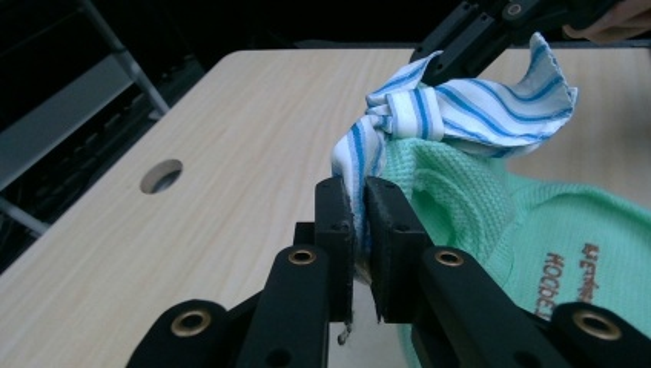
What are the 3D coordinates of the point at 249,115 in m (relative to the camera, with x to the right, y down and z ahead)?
(-0.089, -0.081, 0.391)

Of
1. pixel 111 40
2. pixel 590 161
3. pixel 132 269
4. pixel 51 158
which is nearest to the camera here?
pixel 590 161

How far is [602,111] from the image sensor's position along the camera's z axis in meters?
0.275

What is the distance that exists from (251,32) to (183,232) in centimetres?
139.9

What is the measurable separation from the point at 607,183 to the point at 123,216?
412mm

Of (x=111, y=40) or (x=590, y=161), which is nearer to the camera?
(x=590, y=161)

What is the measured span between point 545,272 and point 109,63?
5.958 ft

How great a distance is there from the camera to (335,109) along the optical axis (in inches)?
14.12

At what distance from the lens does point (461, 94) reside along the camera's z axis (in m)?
0.114

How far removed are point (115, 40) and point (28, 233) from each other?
90.3 cm

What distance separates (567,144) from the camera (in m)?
0.261

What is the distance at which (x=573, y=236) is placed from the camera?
8.43 inches

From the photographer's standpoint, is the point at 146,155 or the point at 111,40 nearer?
the point at 146,155

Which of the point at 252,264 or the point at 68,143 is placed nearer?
the point at 252,264

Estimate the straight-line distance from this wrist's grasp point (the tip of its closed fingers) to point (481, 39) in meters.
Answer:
0.102

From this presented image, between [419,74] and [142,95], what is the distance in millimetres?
2239

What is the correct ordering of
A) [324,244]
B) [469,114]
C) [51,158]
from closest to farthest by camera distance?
[324,244], [469,114], [51,158]

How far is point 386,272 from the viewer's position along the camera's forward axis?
0.076 metres

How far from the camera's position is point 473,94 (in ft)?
0.370

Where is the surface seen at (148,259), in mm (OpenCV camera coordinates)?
(-153, 65, 286)

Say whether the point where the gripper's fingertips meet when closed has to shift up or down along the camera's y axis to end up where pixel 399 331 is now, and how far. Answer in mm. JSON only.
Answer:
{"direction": "down", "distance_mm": 82}

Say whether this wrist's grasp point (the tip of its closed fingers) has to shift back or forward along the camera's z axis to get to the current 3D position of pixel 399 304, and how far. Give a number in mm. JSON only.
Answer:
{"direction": "back", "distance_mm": 36}

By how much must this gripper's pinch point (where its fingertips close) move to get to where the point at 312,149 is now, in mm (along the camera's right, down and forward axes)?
(-22, -41, 213)

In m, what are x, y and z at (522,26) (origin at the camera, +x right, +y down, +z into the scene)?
(0.086, -0.069, 0.144)

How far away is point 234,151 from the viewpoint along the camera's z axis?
0.355 meters

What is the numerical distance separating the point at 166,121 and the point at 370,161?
0.396 metres

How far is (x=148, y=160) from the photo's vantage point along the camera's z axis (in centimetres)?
38.3
